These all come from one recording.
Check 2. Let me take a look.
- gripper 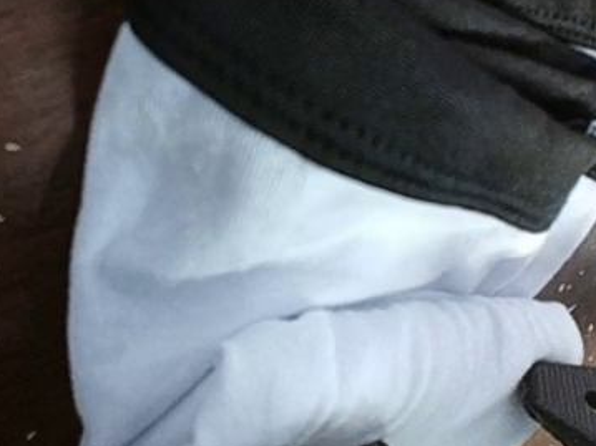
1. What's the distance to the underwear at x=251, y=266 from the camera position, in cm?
7.5
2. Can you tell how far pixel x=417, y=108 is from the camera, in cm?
7.1
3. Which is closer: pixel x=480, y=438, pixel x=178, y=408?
pixel x=178, y=408
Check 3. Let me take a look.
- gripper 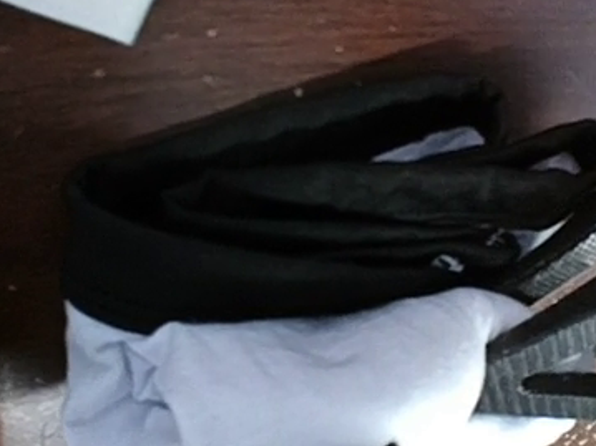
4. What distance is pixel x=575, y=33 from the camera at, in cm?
14.7
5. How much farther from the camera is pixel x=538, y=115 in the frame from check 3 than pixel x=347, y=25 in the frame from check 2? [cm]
8.4
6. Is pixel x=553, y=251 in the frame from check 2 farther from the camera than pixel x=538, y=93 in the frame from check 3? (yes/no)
no
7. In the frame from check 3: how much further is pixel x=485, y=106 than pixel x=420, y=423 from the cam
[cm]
3.1
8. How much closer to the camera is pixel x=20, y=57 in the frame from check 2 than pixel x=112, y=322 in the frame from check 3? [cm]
2.9
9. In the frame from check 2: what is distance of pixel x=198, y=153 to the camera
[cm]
6.8
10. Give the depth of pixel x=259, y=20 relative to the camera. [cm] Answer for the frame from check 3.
10.4
